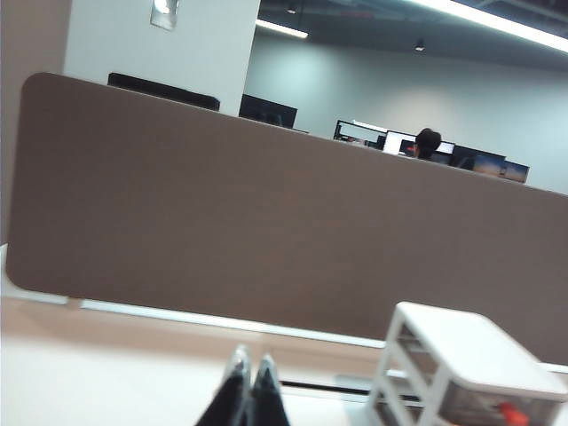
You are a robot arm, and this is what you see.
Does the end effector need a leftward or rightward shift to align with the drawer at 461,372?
Right.
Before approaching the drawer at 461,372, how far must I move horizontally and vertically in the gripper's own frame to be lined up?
Right 6.8 in; down 9.8 in.
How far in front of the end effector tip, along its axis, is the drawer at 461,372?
8.2 in.
